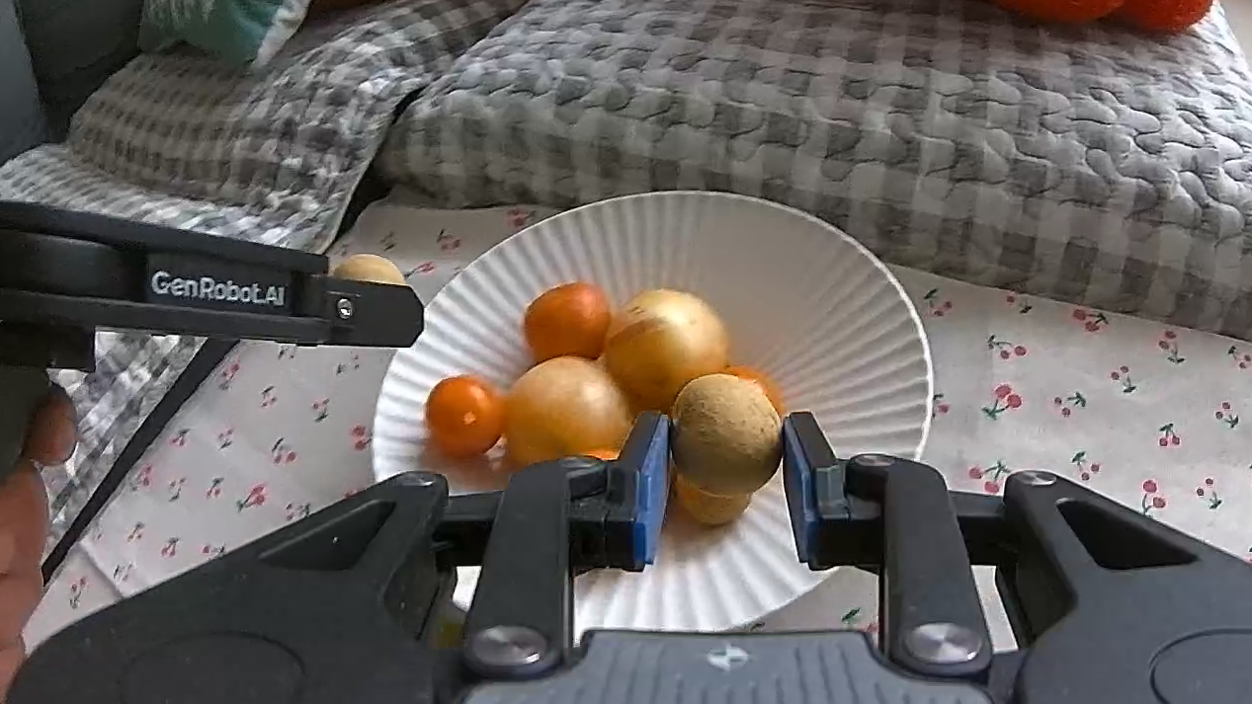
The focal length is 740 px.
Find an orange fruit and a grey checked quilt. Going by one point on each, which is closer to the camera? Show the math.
Orange fruit: pixel (568, 318), depth ≈ 28.2 cm
Grey checked quilt: pixel (1101, 166), depth ≈ 31.1 cm
Depths: 28.2 < 31.1
Closer: orange fruit
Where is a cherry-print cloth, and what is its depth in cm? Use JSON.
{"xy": [1188, 416], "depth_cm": 26.5}
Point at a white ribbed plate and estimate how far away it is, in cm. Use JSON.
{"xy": [815, 313], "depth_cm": 29.5}
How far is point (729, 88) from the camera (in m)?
0.369
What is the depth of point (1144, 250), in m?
0.299
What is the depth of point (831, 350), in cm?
28.1
